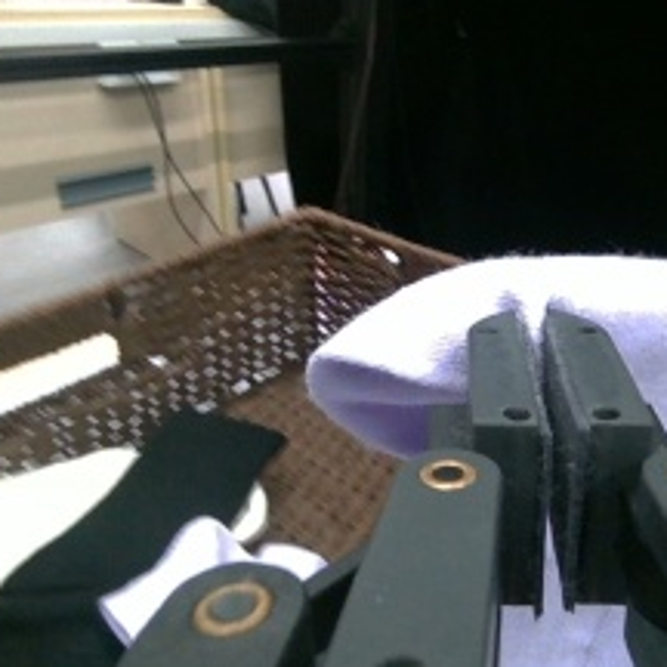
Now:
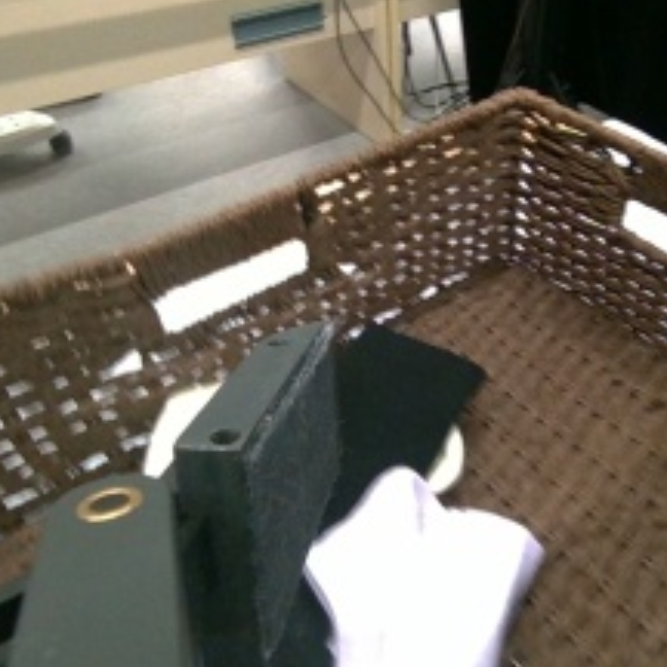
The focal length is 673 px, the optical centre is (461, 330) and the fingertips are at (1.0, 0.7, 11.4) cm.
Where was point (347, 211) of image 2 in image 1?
[155, 309]
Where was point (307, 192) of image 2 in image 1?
[115, 292]
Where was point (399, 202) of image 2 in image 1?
[205, 302]
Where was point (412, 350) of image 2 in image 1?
[217, 426]
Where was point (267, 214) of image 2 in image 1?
[76, 310]
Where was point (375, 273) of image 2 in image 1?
[185, 366]
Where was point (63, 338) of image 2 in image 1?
out of view
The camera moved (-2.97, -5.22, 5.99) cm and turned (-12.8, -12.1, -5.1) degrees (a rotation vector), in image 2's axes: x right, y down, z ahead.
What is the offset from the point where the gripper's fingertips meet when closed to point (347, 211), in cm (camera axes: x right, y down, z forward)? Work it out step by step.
In image 1: (155, 309)
Lens distortion: small
Corrected for the turn = (155, 309) rotated by (12.8, 12.1, 5.1) degrees = (316, 141)
Disparity in y = 141 − 211 = -70 px
Pixels from centre = 141 − 330 = -189 px
Depth = (focal length × move down − pixels from centre × move ahead) / disparity = (673 × (-5.22) − (-189) × 5.99) / (-70) = (-3513.06 − (-1132.11)) / (-70) = -2380.95 / (-70) = 34.0 cm
Right of the camera = (x − centre x) × depth / focal length = (347 − 461) × 34.0 / 673 = -5.8 cm
Down from the camera = (y − centre y) × depth / focal length = (211 − 330) × 34.0 / 673 = -6.0 cm
Offset = (right, down, depth) − fingertips = (-5.8, -6.0, 34.0) − (1.0, 0.7, 11.4) = (-6.8, -6.7, 22.6) cm
Between the fingers? no
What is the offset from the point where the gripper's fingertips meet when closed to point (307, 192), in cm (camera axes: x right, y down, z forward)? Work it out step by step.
In image 1: (115, 292)
Lens distortion: small
Corrected for the turn = (115, 292) rotated by (12.8, 12.1, 5.1) degrees = (280, 122)
Disparity in y = 122 − 192 = -70 px
Pixels from centre = 122 − 330 = -208 px
Depth = (focal length × move down − pixels from centre × move ahead) / disparity = (673 × (-5.22) − (-208) × 5.99) / (-70) = (-3513.06 − (-1245.92)) / (-70) = -2267.14 / (-70) = 32.4 cm
Right of the camera = (x − centre x) × depth / focal length = (307 − 461) × 32.4 / 673 = -7.4 cm
Down from the camera = (y − centre y) × depth / focal length = (192 − 330) × 32.4 / 673 = -6.6 cm
Offset = (right, down, depth) − fingertips = (-7.4, -6.6, 32.4) − (1.0, 0.7, 11.4) = (-8.4, -7.3, 21.0) cm
Between the fingers? no
